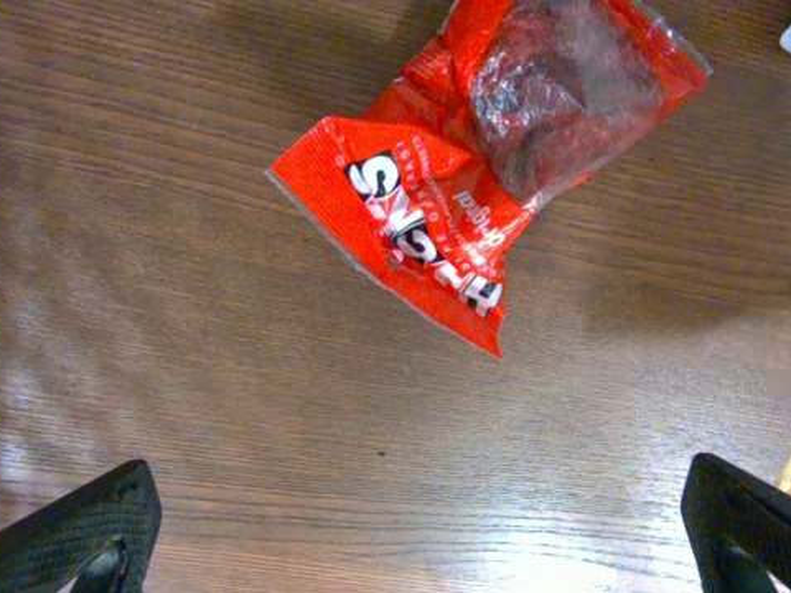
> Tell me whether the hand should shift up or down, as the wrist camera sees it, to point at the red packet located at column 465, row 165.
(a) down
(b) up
(b) up
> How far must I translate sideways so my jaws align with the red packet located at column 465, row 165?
16 millimetres to the right
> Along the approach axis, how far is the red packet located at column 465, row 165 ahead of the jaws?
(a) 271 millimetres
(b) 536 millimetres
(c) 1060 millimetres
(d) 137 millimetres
(d) 137 millimetres
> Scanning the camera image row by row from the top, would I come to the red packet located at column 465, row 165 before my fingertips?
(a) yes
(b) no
(a) yes
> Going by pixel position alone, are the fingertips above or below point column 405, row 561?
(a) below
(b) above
(b) above
